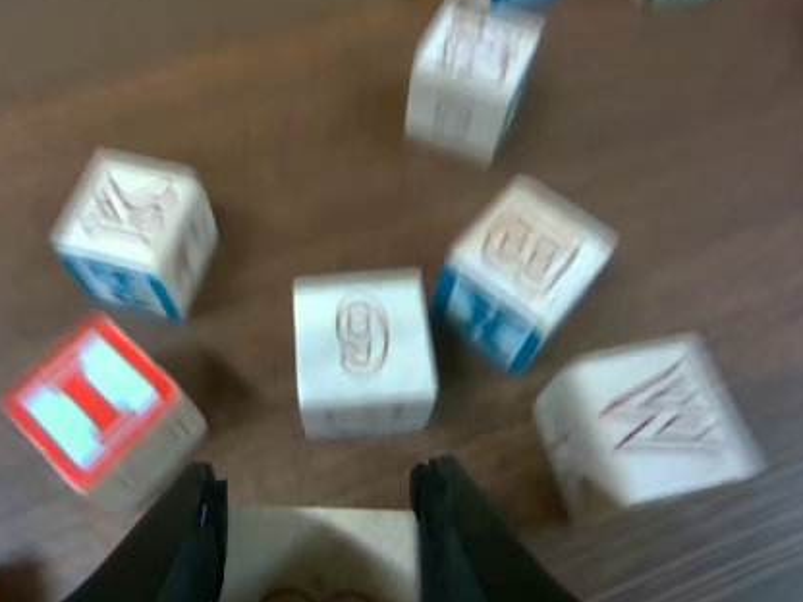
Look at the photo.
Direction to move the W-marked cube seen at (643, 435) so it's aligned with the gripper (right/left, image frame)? Left.
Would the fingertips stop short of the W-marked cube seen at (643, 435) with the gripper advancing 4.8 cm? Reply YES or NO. NO.
